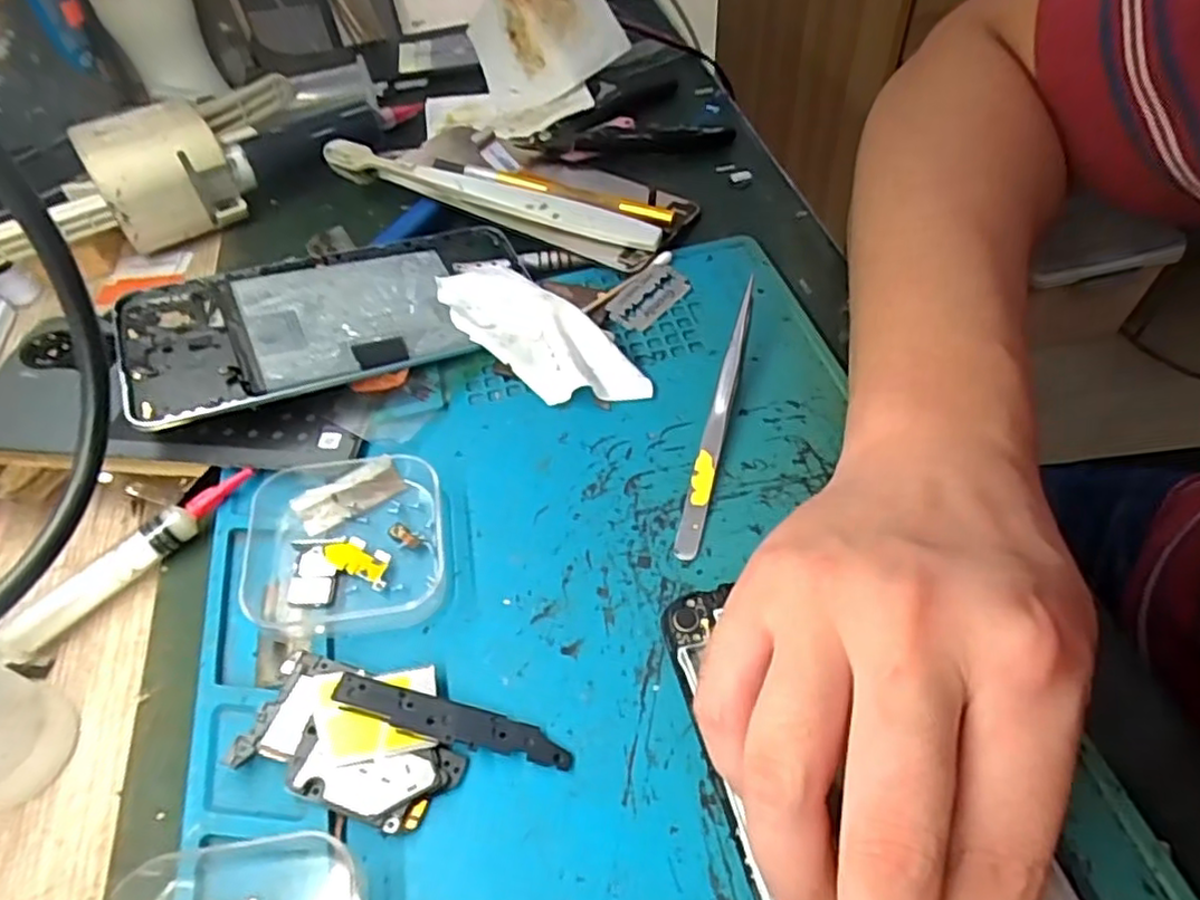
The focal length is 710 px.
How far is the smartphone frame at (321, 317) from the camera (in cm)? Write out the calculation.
Opposite edges: (117, 370), (522, 268)
True span parallel to the image plane ~ 17.7 cm
Span in the image = sqrt((522 - 117)**2 + (370 - 268)**2) = 418 px
Distance = focal length * true span / span in the image = 710 * 17.7 / 418 = 30.1 cm
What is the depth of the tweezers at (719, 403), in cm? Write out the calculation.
Opposite edges: (754, 279), (682, 561)
True span parallel to the image plane ~ 11.4 cm
Span in the image = sqrt((754 - 682)**2 + (561 - 279)**2) = 291 px
Distance = focal length * true span / span in the image = 710 * 11.4 / 291 = 27.8 cm
